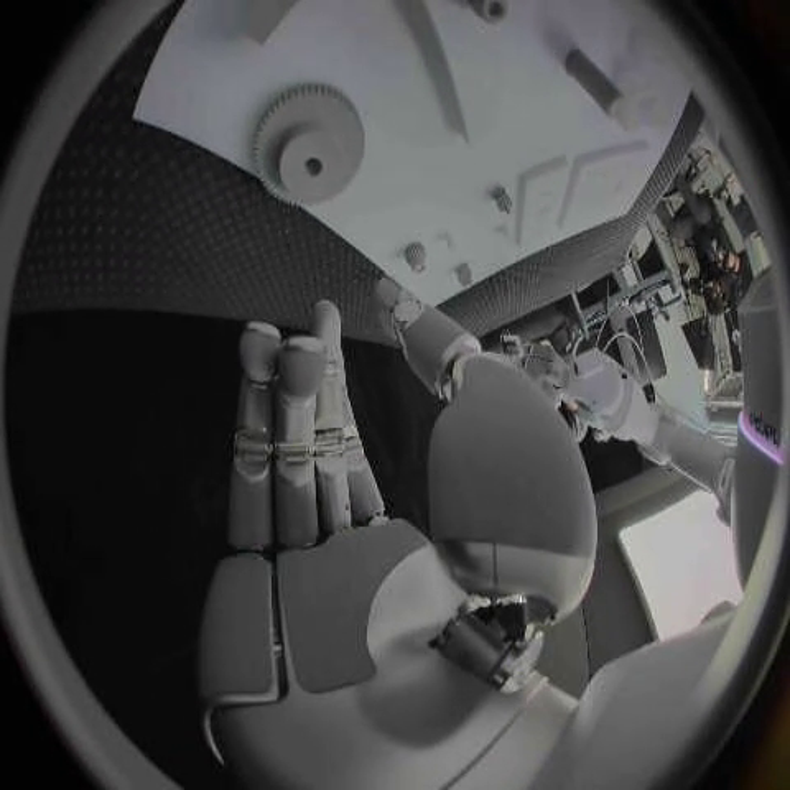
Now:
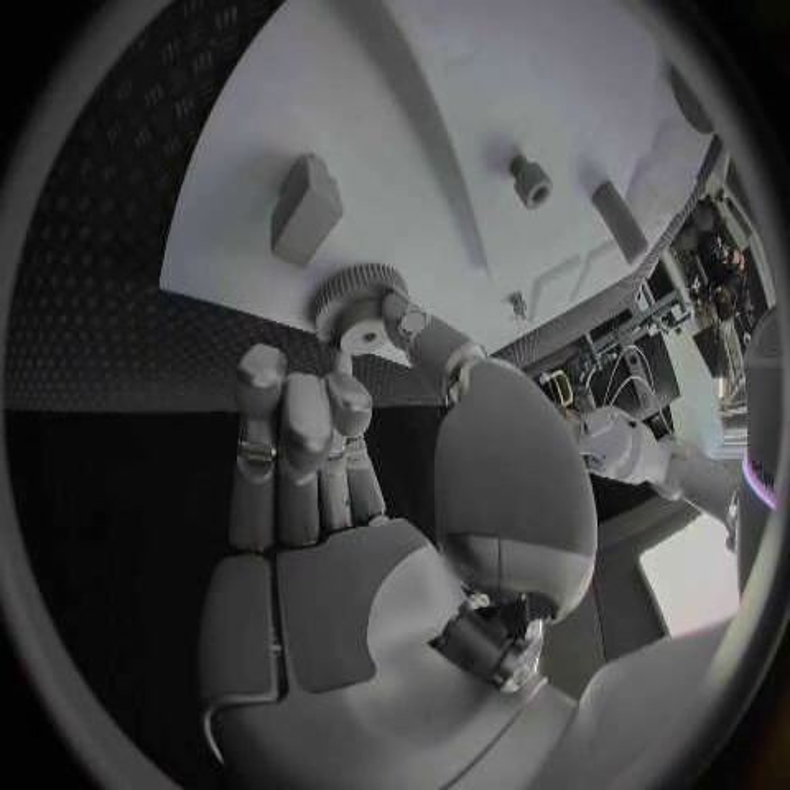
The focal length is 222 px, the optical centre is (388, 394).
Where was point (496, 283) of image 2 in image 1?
[476, 165]
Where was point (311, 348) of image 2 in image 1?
[276, 219]
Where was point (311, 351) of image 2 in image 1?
[276, 224]
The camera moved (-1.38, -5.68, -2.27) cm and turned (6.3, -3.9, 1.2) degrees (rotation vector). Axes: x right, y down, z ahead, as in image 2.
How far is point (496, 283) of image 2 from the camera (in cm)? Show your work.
Match in image 1: (476, 165)
Lens distortion: too large to triangulate
Depth by eye ≈ 16.4 cm
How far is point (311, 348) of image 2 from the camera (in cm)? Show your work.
Match in image 1: (276, 219)
Lens distortion: too large to triangulate
Depth by eye ≈ 17.1 cm
